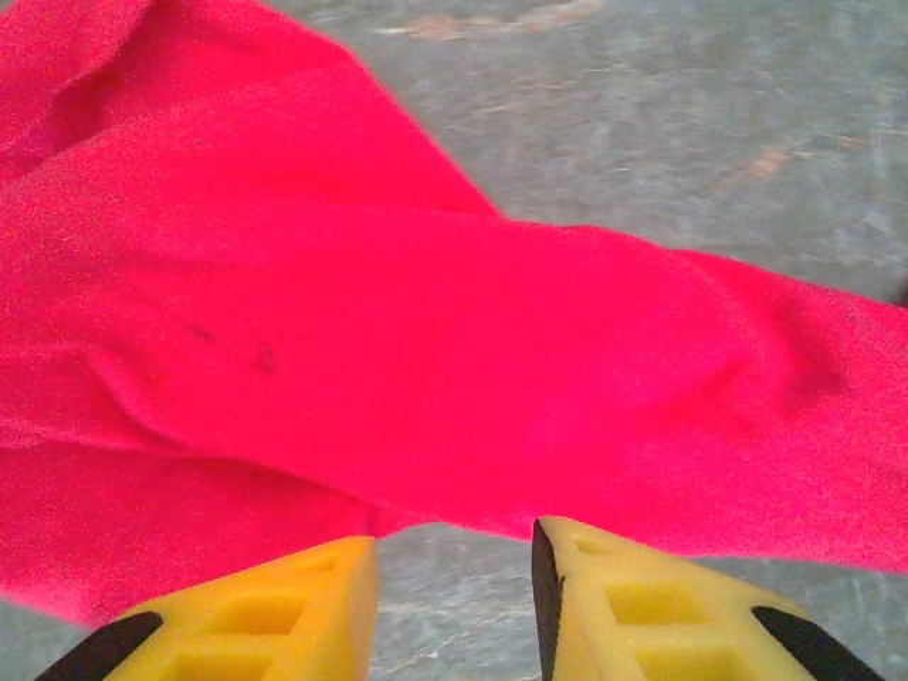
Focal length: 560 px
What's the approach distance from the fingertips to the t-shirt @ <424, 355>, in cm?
11.5 centimetres forward.

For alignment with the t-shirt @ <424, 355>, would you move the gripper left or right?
Left, I think.

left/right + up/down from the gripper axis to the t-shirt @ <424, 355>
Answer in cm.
Go 1.1 centimetres left and 2.3 centimetres down.

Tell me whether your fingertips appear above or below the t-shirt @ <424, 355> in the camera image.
The fingertips appear below the t-shirt @ <424, 355> in the camera image.

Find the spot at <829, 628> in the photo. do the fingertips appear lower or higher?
In the photo, the fingertips appear higher than the spot at <829, 628>.

